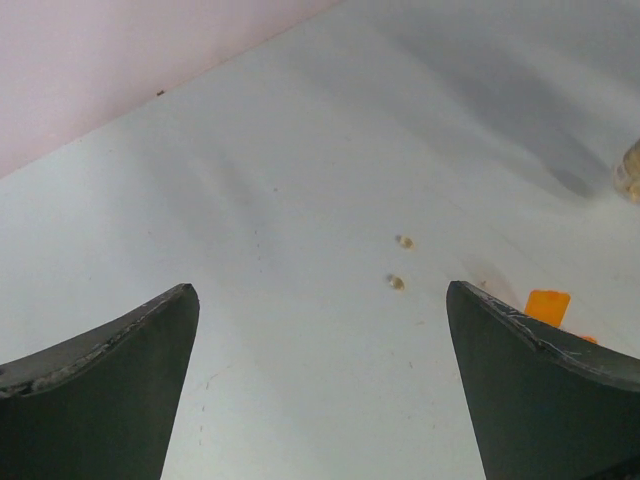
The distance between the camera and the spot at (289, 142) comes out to 0.514 m.
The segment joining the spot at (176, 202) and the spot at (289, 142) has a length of 0.148 m.
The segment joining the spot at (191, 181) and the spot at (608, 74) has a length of 0.507 m.
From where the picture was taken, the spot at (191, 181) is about 0.504 m away.
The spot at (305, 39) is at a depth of 0.620 m.
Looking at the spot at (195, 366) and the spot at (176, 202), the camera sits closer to the spot at (195, 366).
